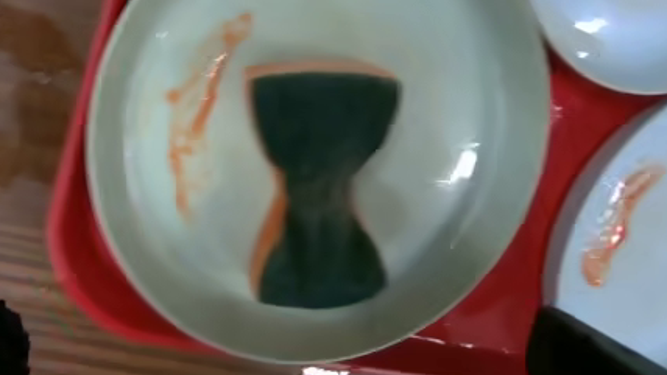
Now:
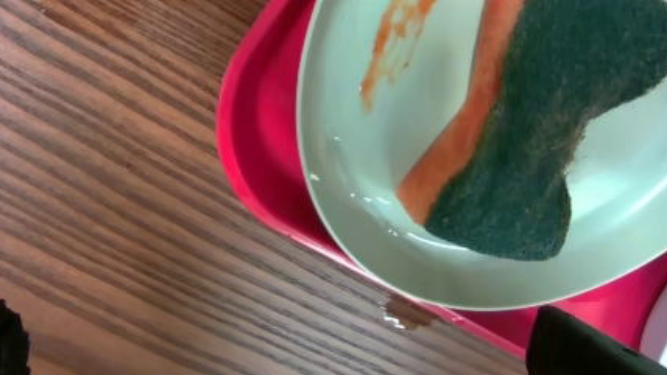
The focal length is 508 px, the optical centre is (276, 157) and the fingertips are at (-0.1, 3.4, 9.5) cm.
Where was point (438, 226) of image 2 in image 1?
[271, 296]
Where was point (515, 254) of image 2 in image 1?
[344, 300]
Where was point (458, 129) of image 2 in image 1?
[276, 209]
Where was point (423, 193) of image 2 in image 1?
[257, 270]
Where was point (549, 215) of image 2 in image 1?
[354, 260]
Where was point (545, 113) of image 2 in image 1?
[306, 183]
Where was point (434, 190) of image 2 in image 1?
[261, 266]
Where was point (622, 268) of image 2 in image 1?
[479, 272]
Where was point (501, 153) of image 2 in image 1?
[292, 223]
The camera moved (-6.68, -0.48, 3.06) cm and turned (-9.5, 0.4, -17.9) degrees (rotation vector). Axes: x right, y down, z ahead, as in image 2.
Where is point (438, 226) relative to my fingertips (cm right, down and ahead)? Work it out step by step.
In image 1: (271, 296)
Lens distortion: small
Corrected for the turn = (271, 296) rotated by (9.5, -0.4, 17.9) degrees = (239, 201)
Parallax in x = 239 - 438 = -199 px
Pixels from centre = 239 - 276 = -37 px
Depth = (focal length * move right - pixels from centre * move ahead) / parallax = (508 * (-6.68) - (-37) * 3.06) / (-199) = (-3393.44 - (-113.22)) / (-199) = -3280.22 / (-199) = 16.5 cm
Right of the camera = (x - centre x) * depth / focal length = (438 - 276) * 16.5 / 508 = 5.3 cm
Down from the camera = (y - centre y) * depth / focal length = (226 - 157) * 16.5 / 508 = 2.2 cm
From the fingertips = (right, down, depth) - fingertips = (5.3, 2.2, 16.5) - (-0.1, 3.4, 9.5) = (5.4, -1.2, 7.0) cm
Between the fingers? no
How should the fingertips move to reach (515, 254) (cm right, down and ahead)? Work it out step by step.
In image 1: (344, 300)
Lens distortion: small
Corrected for the turn = (344, 300) rotated by (9.5, -0.4, 17.9) degrees = (305, 226)
Parallax in x = 305 - 515 = -210 px
Pixels from centre = 305 - 276 = 29 px
Depth = (focal length * move right - pixels from centre * move ahead) / parallax = (508 * (-6.68) - 29 * 3.06) / (-210) = (-3393.44 - 88.74) / (-210) = -3482.18 / (-210) = 16.6 cm
Right of the camera = (x - centre x) * depth / focal length = (515 - 276) * 16.6 / 508 = 7.8 cm
Down from the camera = (y - centre y) * depth / focal length = (254 - 157) * 16.6 / 508 = 3.2 cm
From the fingertips = (right, down, depth) - fingertips = (7.8, 3.2, 16.6) - (-0.1, 3.4, 9.5) = (7.9, -0.2, 7.1) cm
Between the fingers? no
